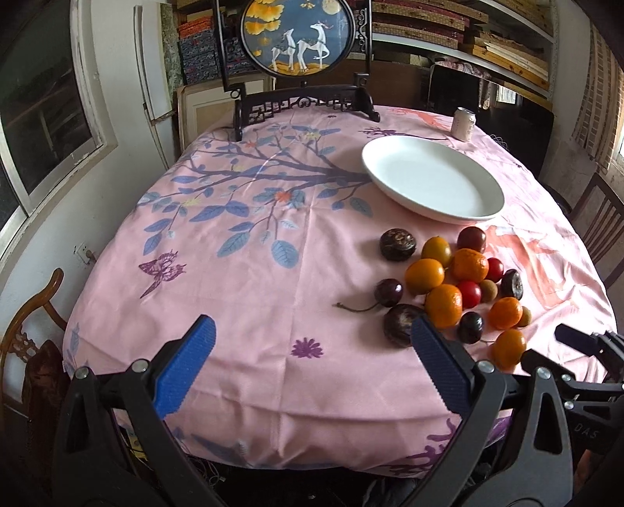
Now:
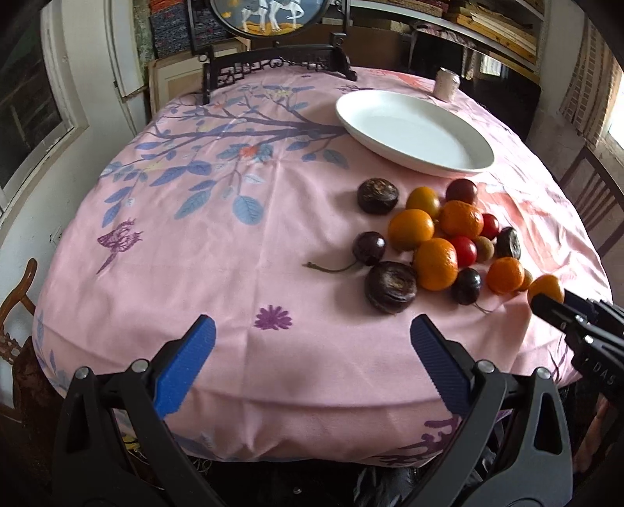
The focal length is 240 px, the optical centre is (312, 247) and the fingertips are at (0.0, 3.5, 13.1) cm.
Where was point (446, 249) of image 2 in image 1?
[453, 294]
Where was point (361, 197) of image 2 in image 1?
[383, 246]
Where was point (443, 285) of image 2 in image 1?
[449, 324]
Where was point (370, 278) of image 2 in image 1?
[388, 317]
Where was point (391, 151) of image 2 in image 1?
[411, 202]
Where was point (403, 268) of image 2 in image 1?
[416, 310]
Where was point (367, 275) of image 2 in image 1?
[385, 315]
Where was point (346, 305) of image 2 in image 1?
[368, 339]
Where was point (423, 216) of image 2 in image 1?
[435, 265]
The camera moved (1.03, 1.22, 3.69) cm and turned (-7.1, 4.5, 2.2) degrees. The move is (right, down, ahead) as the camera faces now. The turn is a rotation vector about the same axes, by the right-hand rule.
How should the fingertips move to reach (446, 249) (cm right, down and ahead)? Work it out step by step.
In image 1: (453, 294)
Lens distortion: too large to triangulate
Depth ≈ 16.0 cm
Right of the camera ≈ 10.1 cm
Down from the camera ≈ 0.2 cm
From the fingertips = (right, down, depth) - fingertips = (10.1, 0.2, 16.0) - (0.0, 3.5, 13.1) = (10.1, -3.3, 2.9) cm
Would closing now pinch that exact spot? no
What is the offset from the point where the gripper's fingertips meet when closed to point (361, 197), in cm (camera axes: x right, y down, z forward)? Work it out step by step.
In image 1: (383, 246)
Lens distortion: too large to triangulate
Depth ≈ 22.0 cm
Right of the camera ≈ 4.7 cm
Down from the camera ≈ -4.7 cm
From the fingertips = (right, down, depth) - fingertips = (4.7, -4.7, 22.0) - (0.0, 3.5, 13.1) = (4.7, -8.2, 8.9) cm
Would closing now pinch that exact spot? no
